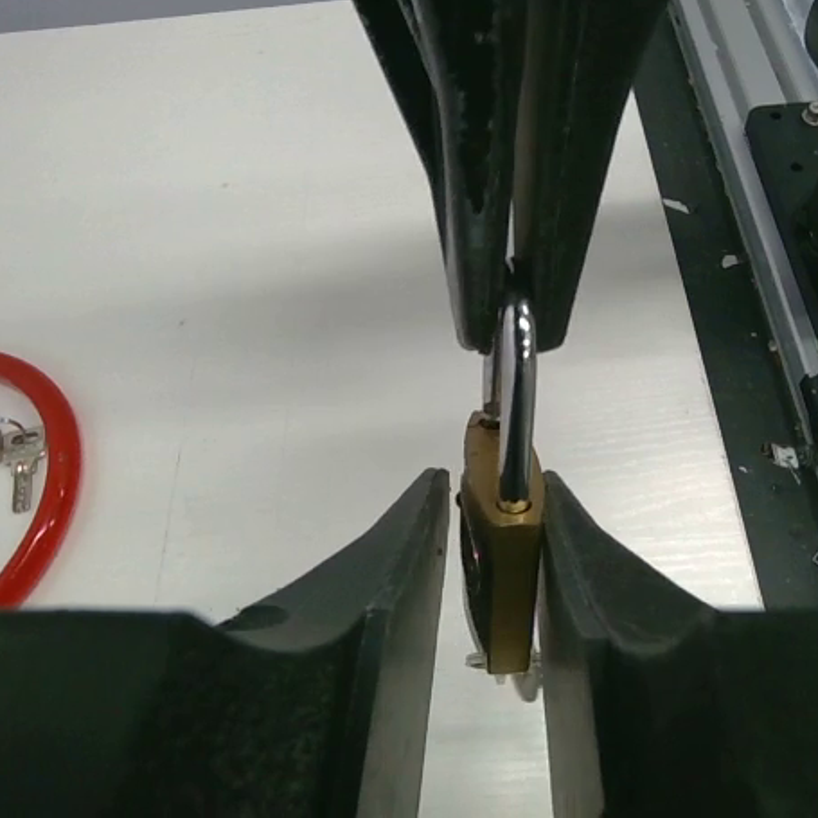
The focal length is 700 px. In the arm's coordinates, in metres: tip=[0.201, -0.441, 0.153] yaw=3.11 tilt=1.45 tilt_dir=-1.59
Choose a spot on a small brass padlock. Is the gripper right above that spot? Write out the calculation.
Small brass padlock: pixel (504, 549)
Where the gripper would land: (486, 483)
Gap right in the picture ≈ 0.006 m
Gap up in the picture ≈ -0.027 m
Picture right, in the arm's axes = (cos(yaw), sin(yaw)) = (cos(3.11), sin(3.11)) = (-1.000, 0.032)
Picture up, in the arm's axes = (-sin(yaw), cos(yaw)) = (-0.032, -1.000)
Move = gap right · picture right + gap up · picture up = 0.006 · (-1.000, 0.032) + (-0.027) · (-0.032, -1.000) = (-0.005, 0.027) m
Goal = tip + move = (0.201, -0.441) + (-0.005, 0.027) = (0.196, -0.414) m
Distance to move = √((-0.005)² + 0.027²) = 0.027 m
Lined up (within 0.02 m)? 0.027 ≥ 0.02, so no
